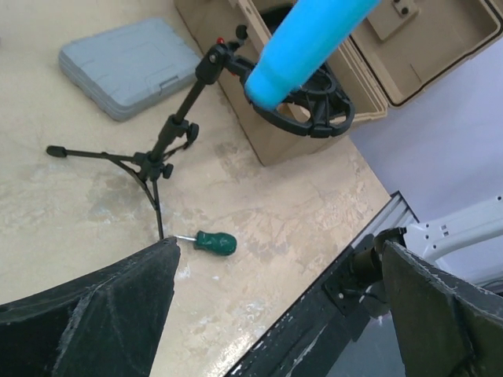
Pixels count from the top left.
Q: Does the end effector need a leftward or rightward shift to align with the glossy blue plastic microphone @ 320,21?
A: Right!
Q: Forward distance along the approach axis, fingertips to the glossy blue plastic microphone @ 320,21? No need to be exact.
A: Around 0.10 meters to go.
